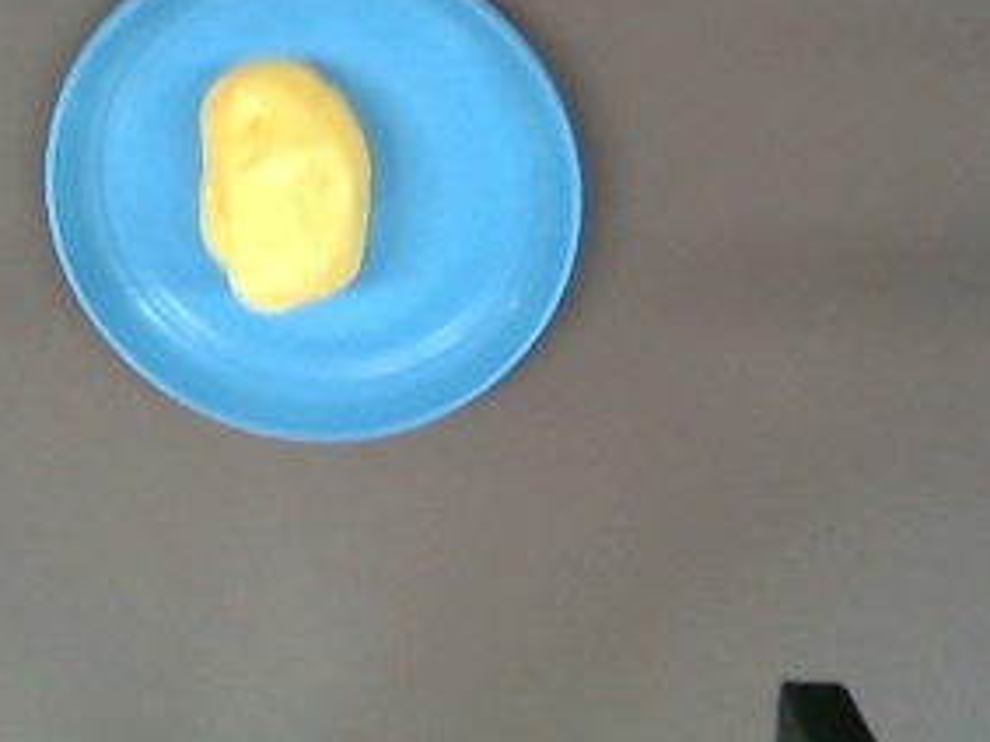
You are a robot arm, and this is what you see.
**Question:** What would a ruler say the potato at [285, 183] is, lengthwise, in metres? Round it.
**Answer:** about 0.09 m

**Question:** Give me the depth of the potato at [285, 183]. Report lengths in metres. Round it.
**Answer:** about 0.47 m

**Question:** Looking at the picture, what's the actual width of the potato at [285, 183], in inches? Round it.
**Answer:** about 2 in

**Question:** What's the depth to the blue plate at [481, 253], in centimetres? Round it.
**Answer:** about 52 cm

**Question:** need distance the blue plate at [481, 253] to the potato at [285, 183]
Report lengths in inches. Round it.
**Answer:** about 3 in

